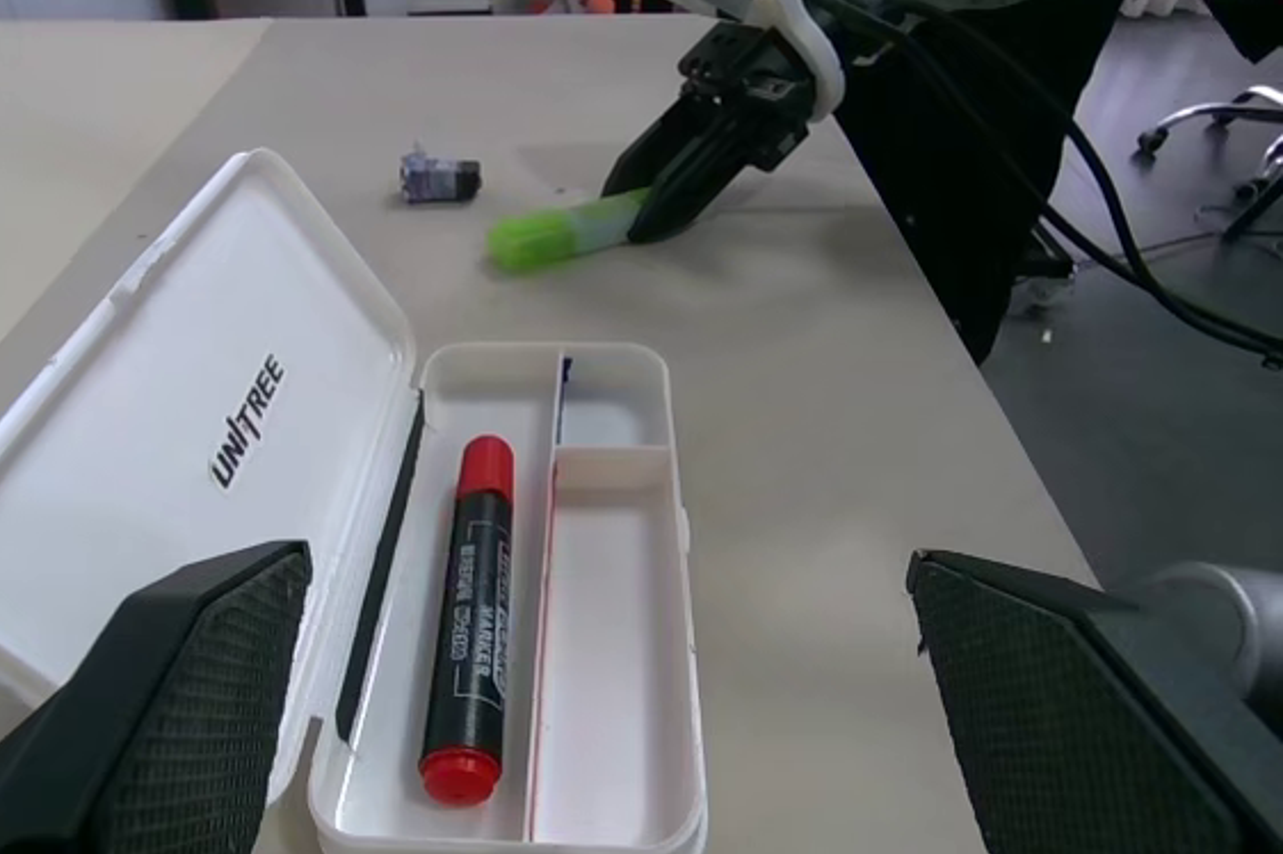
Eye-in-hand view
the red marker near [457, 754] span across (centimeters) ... 1.6
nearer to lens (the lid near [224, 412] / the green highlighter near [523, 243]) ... lid
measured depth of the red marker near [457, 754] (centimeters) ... 19.1
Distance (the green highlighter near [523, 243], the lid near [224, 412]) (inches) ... 7.8
